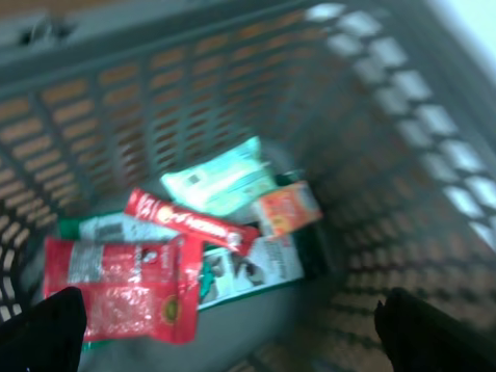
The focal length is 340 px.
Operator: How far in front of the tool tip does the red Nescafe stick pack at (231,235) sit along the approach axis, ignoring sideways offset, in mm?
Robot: 242 mm.
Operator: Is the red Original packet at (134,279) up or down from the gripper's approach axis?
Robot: Down.
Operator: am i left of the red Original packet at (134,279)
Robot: No.
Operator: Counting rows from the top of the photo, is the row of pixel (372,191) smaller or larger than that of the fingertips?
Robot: Smaller.
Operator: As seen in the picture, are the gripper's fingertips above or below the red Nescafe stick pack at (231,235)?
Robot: Below.
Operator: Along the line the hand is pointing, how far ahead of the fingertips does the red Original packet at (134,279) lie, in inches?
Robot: 7.8 in.
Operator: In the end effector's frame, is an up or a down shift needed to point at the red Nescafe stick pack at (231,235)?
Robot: Down.
